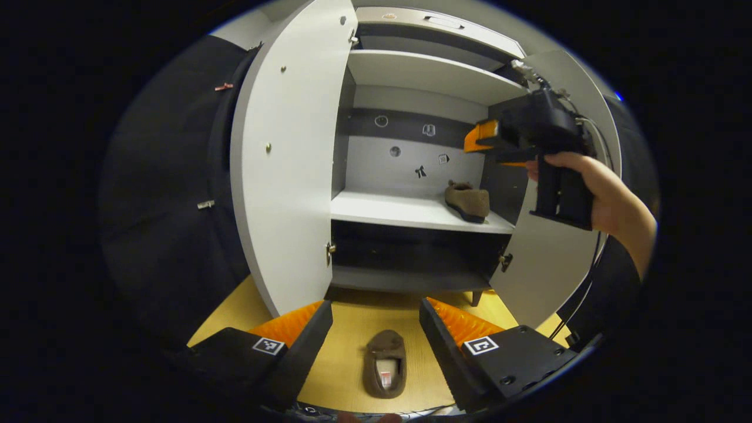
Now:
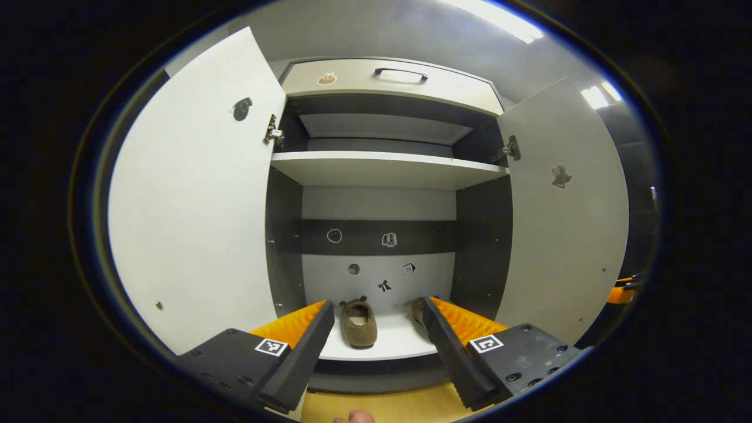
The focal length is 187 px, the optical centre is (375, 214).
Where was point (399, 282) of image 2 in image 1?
[434, 170]
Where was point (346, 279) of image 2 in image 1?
[387, 160]
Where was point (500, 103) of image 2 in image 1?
[521, 51]
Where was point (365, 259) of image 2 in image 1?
[406, 144]
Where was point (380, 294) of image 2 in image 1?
[416, 178]
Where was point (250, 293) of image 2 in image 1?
[325, 120]
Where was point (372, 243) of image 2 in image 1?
[414, 130]
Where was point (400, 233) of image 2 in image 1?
[439, 126]
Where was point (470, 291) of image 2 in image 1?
[496, 190]
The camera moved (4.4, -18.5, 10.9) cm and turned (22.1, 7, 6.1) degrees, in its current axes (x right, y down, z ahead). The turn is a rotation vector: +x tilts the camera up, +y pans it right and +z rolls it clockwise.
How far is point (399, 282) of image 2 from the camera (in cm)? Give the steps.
In image 1: (434, 170)
Lens distortion: too large to triangulate
Depth by eye: about 56.6 cm
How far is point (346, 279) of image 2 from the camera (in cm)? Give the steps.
In image 1: (387, 160)
Lens distortion: too large to triangulate
Depth by eye: about 54.9 cm
